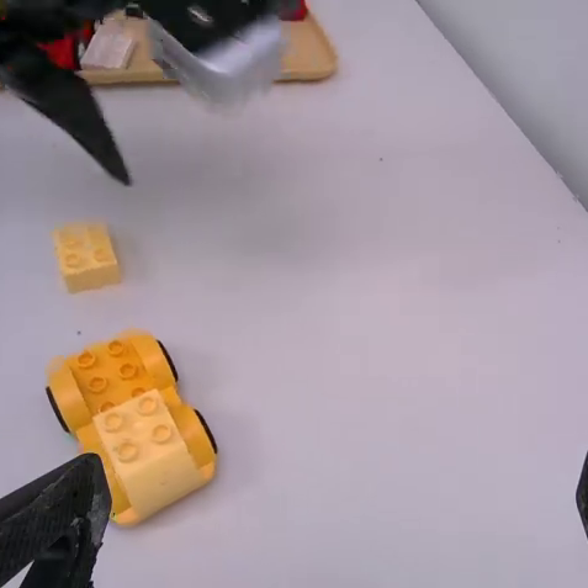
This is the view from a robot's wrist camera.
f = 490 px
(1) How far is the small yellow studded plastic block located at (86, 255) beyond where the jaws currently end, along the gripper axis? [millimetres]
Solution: 210 mm or so.
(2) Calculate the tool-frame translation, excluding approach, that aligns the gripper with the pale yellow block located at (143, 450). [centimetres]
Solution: Go 9 cm left and 9 cm down.
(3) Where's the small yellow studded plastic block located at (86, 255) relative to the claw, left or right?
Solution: Left, as far as I can tell.
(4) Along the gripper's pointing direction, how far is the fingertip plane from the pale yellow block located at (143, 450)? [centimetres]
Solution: I'd say 10 cm.
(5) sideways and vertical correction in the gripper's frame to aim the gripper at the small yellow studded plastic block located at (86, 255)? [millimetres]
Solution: It's 160 mm left and 32 mm down.
